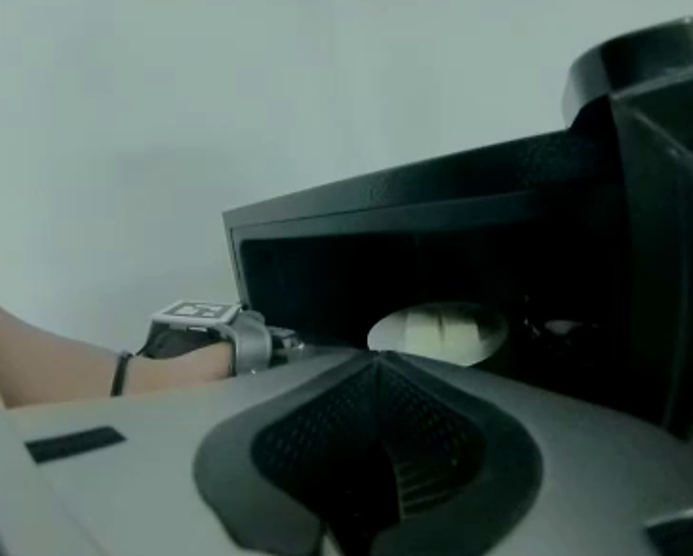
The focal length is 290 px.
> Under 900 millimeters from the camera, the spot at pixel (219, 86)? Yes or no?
yes
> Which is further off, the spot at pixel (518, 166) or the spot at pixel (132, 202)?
the spot at pixel (132, 202)
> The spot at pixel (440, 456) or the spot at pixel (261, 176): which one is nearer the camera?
the spot at pixel (440, 456)
